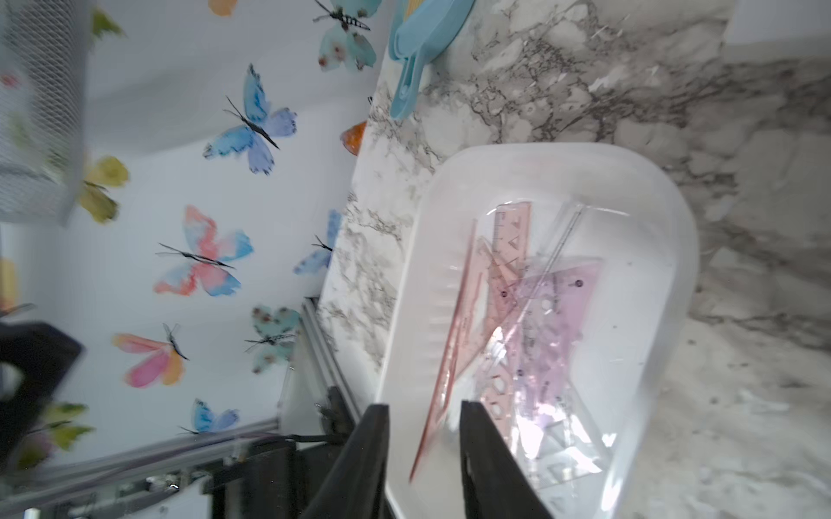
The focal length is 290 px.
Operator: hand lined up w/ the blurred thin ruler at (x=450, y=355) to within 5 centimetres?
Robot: No.
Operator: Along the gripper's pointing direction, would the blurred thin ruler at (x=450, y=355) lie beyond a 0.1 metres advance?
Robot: Yes.
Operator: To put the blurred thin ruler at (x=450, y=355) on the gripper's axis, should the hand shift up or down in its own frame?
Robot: Down.
